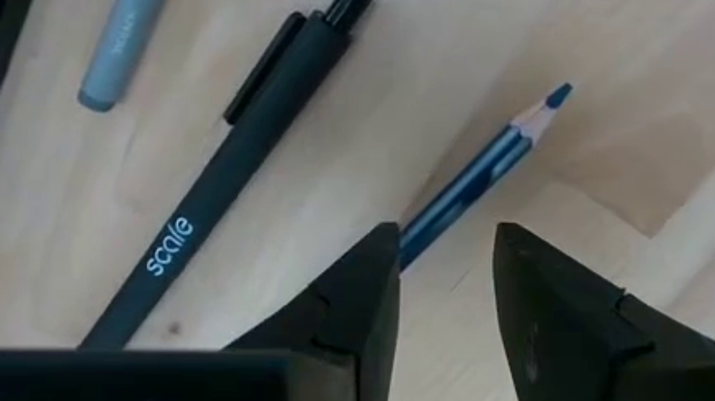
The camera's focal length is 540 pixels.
In the wrist-mounted camera's picture, how far above or below the tool's aim does the black pen appear in cm? Positive means up.
Answer:
4.0
Seen from my wrist camera, is the blue pencil above or below my line, and how far in cm? Count up as positive.
Answer:
2.2
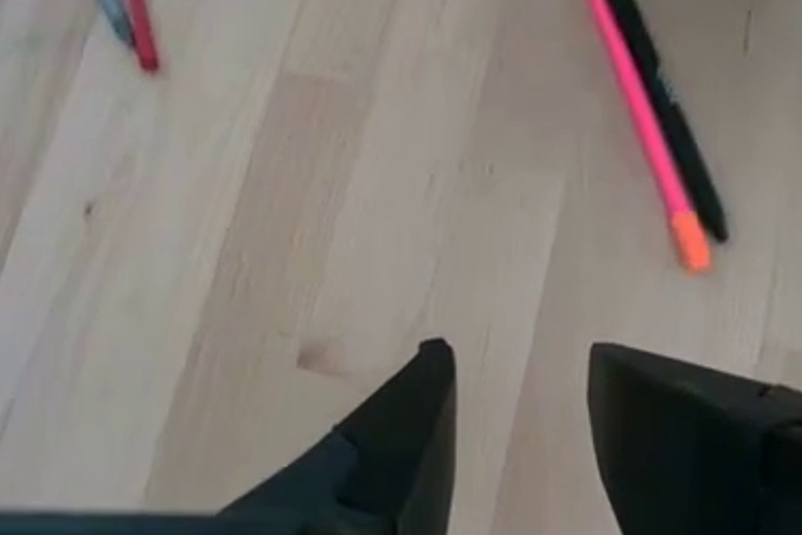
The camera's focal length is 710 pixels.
In the wrist-mounted camera's picture, how far above or below the tool's aim does the black pen near 621,3 appear in cm? Count up as positive.
Answer:
5.7
